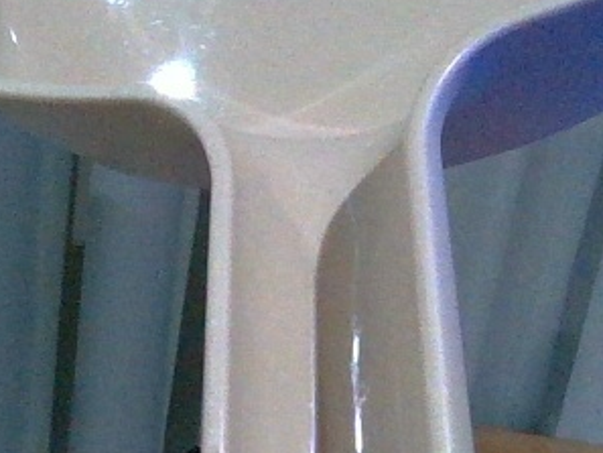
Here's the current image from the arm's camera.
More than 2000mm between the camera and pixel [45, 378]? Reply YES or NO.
NO
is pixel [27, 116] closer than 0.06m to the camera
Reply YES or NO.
NO
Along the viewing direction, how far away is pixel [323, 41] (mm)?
around 190mm
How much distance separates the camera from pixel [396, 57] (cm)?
around 18.3cm
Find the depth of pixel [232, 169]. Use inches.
around 3.8in
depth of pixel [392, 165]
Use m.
around 0.093m
